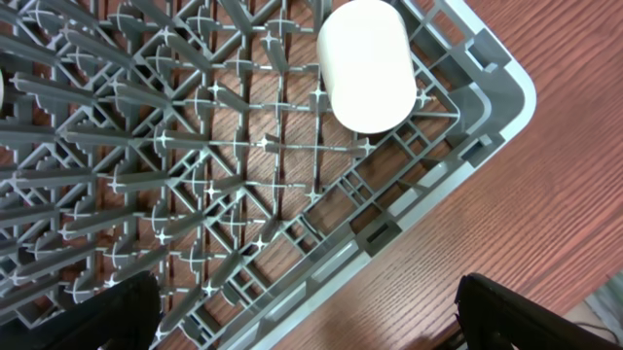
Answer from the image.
1. Vertically, in the gripper's view, how far is the white cup @ (362,47) from the jaws' center line in m? Round it. Digits only. Positive means down.
-0.06
2. How should I move, left or right, to get my gripper in line with the white cup @ (362,47)?
right
3. What is the depth gap between the gripper fingertips and the white cup @ (362,47), along the approach direction only in m? Round it. Digits only.
0.15
